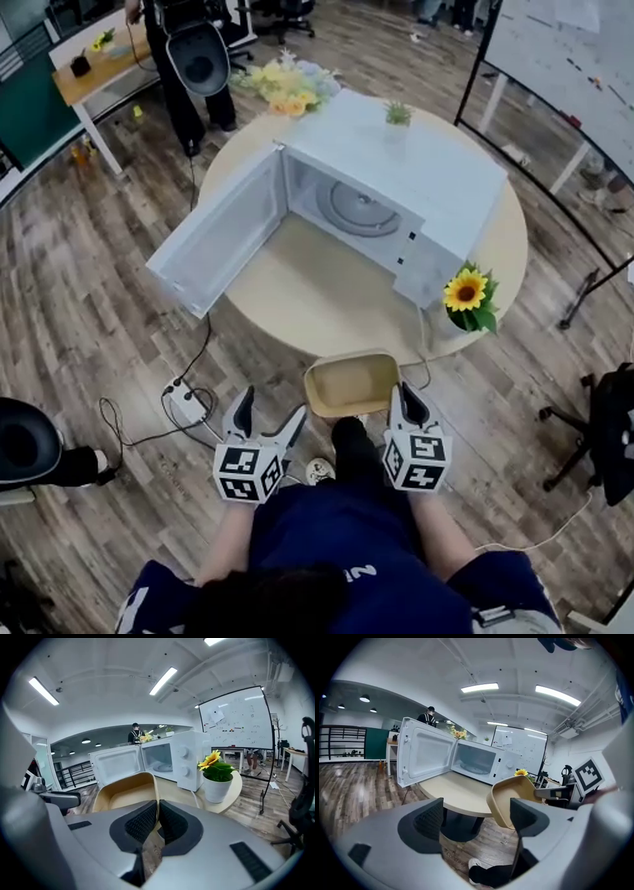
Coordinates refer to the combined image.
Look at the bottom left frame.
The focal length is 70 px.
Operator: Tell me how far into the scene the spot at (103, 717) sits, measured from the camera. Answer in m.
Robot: ~2.311 m
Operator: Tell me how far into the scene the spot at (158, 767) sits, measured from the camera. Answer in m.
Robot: ~0.587 m
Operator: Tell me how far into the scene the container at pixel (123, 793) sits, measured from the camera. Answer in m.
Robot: ~0.168 m
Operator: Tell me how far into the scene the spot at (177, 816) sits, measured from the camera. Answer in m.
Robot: ~0.068 m
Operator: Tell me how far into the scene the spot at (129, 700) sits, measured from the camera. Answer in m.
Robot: ~2.580 m
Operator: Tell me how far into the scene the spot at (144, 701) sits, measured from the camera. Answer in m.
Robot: ~2.951 m
